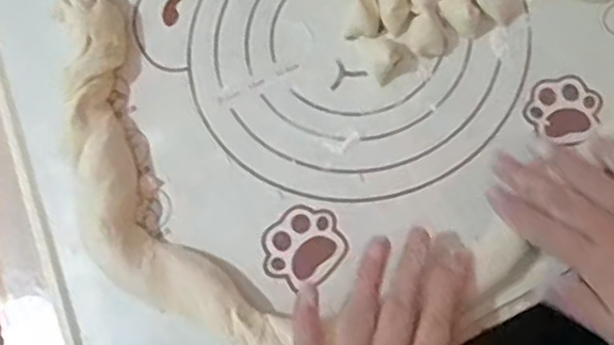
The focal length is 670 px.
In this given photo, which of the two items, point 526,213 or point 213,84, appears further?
point 213,84

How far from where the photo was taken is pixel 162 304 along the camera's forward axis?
425 millimetres

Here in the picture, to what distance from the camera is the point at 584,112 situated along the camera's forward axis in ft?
1.342

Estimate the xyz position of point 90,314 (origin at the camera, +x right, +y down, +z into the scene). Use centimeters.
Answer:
(-12.5, 8.2, 44.1)

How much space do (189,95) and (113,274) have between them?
12.2 centimetres

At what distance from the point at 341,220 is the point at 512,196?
108 millimetres

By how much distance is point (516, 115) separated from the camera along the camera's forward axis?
41.8 cm

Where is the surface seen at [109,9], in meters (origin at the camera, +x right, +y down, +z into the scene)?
(-0.133, -0.114, 0.476)

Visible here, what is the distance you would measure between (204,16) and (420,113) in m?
0.171

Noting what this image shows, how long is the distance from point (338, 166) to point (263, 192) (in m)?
0.050

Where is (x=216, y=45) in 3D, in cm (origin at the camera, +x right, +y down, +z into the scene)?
(-6.1, -8.9, 47.2)

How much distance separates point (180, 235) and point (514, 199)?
20.9 centimetres

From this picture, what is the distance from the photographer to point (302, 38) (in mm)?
461

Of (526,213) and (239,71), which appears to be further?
(239,71)

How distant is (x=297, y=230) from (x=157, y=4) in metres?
0.198

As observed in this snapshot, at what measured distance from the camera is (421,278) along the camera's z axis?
0.376 metres

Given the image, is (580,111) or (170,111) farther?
(170,111)

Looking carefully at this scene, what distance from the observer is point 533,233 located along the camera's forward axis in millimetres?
375

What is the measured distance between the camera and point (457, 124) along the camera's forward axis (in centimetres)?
42.2

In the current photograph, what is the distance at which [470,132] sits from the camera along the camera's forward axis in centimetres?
41.9

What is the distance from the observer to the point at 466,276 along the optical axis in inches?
14.72
